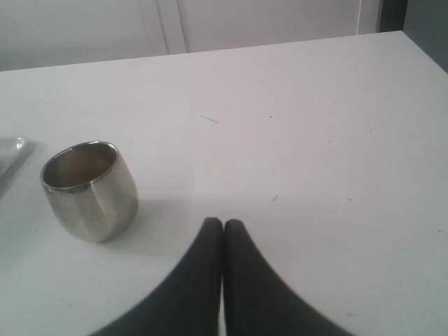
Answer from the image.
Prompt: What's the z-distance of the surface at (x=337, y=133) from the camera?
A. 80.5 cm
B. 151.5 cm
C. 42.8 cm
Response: C

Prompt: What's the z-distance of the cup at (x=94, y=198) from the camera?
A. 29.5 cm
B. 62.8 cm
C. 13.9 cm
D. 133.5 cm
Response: A

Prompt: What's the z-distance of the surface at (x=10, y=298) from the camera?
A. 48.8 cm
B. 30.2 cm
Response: B

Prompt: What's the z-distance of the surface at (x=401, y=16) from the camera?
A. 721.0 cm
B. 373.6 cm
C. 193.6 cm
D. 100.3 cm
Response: D

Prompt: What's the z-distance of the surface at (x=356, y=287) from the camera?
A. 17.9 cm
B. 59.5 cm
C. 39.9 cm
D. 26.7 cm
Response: D

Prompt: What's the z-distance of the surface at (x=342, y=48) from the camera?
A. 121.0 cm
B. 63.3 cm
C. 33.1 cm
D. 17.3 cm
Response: B

